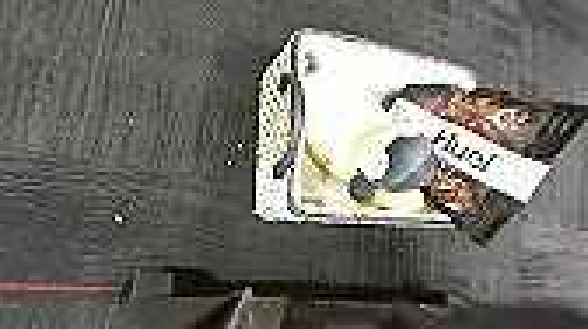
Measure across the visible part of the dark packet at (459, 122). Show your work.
Real size ≈ 26.9 cm
Edge pixels: (411, 87), (539, 180)
Size in the image = sqrt((539 - 411)^2 + (180 - 87)^2) = 158 px
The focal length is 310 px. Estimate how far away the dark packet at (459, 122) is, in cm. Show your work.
Distance from the camera = focal length * real size / size in the image = 310 * 26.9 / 158 = 52.8 cm
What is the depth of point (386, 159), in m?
0.432
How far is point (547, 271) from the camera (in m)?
0.893
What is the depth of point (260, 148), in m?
0.578
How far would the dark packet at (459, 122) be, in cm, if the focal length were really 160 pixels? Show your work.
Distance from the camera = focal length * real size / size in the image = 160 * 26.9 / 158 = 27.2 cm
